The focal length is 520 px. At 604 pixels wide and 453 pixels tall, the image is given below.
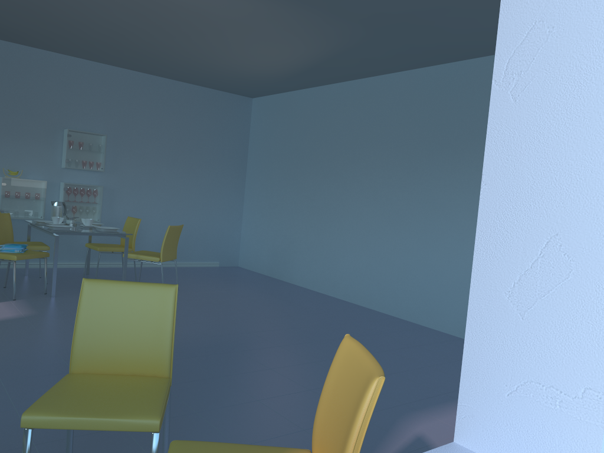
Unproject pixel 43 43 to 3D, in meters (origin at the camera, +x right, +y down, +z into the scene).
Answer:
(-2.79, -1.98, 5.65)

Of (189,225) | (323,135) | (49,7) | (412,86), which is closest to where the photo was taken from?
(49,7)

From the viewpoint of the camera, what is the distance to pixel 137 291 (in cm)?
193

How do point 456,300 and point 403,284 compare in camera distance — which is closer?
point 456,300

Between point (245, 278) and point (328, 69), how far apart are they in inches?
110

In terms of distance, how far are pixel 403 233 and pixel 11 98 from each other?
452 cm

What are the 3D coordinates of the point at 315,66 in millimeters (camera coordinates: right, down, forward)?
(142, -1710, 5606)

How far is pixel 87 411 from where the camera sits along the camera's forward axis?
60.6 inches

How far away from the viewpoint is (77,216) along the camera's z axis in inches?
244

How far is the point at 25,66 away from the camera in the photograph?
5.85m

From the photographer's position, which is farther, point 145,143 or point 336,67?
point 145,143

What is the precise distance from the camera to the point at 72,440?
6.32 ft

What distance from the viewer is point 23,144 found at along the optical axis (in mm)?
5908

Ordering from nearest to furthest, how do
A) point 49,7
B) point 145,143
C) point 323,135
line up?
1. point 49,7
2. point 323,135
3. point 145,143

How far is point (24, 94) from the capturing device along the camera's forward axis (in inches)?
231

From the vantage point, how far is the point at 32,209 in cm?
588

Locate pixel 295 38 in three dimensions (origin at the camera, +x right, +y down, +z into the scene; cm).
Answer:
(-6, -168, 469)

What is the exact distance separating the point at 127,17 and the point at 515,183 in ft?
15.0

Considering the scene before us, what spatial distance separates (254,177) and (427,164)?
10.4 ft

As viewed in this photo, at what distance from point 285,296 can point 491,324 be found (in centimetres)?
502

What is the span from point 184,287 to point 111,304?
12.7 feet

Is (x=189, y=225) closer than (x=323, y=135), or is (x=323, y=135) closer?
(x=323, y=135)

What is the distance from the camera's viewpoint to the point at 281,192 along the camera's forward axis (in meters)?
6.96
